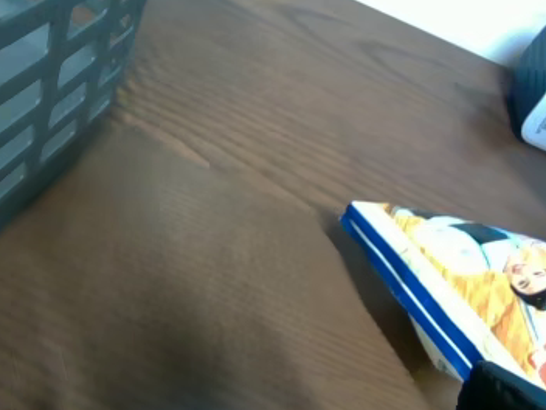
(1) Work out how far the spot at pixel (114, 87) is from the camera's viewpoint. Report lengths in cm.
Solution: 26.1 cm.
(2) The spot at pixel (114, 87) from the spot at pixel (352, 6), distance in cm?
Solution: 37.1 cm.
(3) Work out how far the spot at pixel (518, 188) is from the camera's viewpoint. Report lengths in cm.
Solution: 43.4 cm.
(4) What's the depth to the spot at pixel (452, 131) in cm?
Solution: 45.6 cm.
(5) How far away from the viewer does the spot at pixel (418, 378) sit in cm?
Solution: 27.3 cm.
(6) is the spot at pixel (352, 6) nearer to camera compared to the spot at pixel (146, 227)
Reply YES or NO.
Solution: NO.
